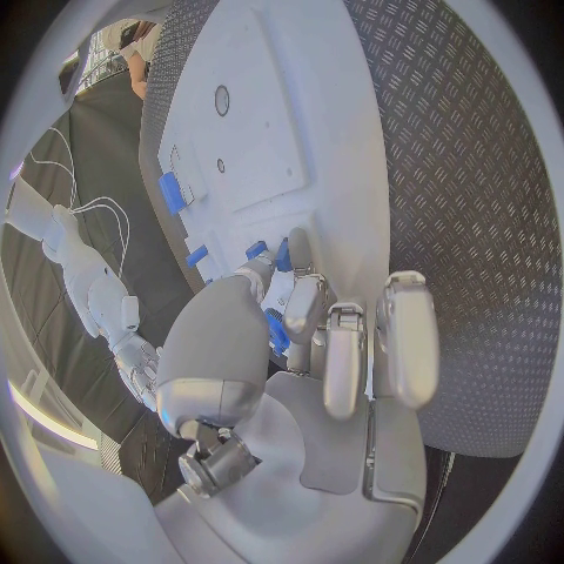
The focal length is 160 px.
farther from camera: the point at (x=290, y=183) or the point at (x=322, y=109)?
the point at (x=290, y=183)
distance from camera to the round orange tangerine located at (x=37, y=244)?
The camera can't see the round orange tangerine from here.
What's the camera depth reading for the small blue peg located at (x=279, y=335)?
0.213 m
